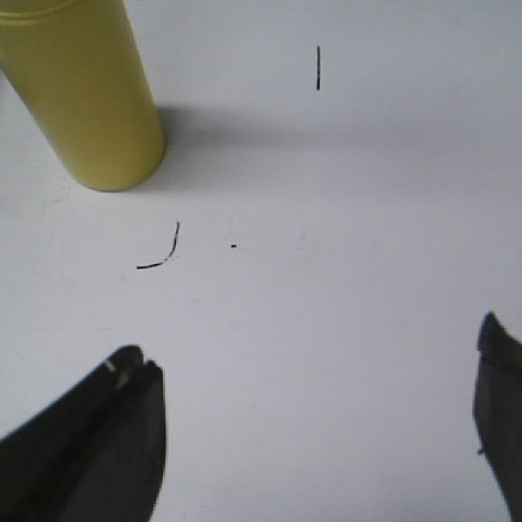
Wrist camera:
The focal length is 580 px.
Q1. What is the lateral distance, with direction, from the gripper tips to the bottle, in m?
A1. left: 0.103

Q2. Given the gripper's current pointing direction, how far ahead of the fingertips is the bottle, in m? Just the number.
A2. 0.151

